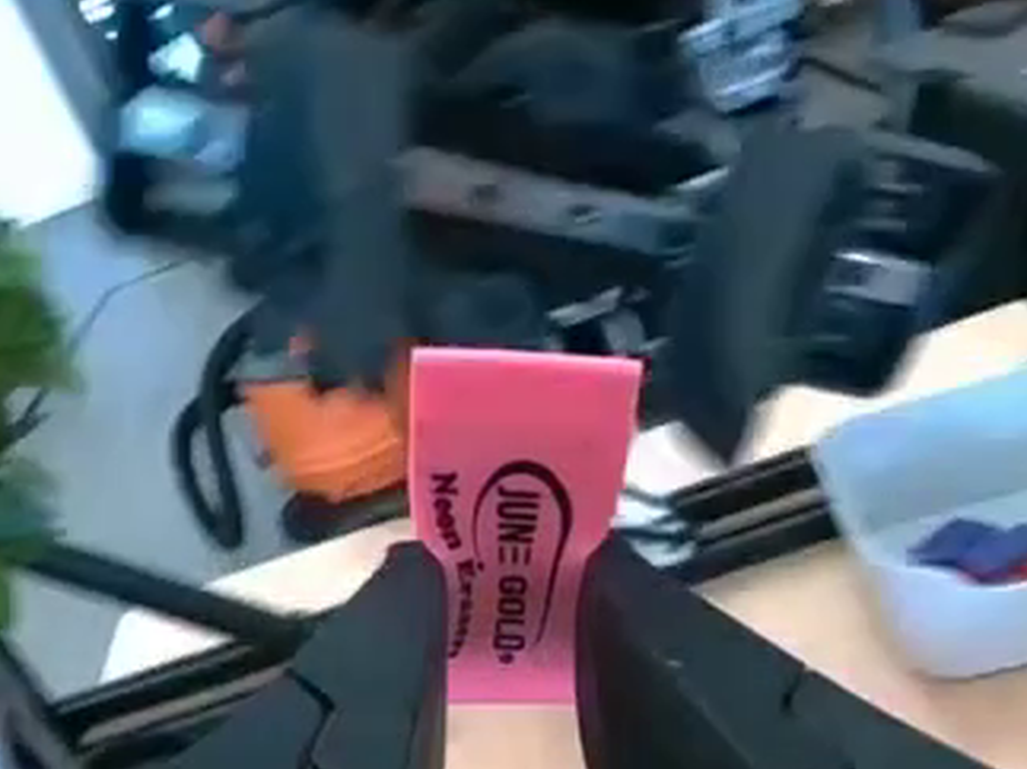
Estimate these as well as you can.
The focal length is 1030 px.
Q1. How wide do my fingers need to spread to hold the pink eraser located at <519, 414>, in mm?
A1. 18 mm.

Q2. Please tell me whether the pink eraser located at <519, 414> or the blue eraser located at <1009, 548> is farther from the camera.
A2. The blue eraser.

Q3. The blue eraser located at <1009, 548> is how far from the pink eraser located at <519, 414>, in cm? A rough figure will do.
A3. 56 cm.

